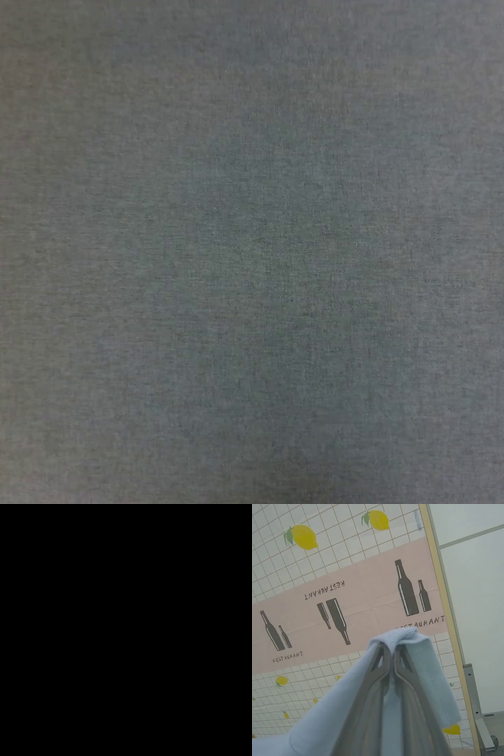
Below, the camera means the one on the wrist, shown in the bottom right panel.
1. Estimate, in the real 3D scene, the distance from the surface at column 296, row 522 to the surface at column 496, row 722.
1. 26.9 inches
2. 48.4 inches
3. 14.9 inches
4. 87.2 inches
2
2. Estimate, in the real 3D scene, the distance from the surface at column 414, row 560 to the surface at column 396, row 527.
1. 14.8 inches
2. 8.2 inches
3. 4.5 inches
3
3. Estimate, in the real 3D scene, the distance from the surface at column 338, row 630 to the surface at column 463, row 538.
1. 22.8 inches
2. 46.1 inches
1
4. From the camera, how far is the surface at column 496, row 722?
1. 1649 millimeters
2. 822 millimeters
2
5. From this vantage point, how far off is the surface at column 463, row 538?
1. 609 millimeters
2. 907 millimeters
1
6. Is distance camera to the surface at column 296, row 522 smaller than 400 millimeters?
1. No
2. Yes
1
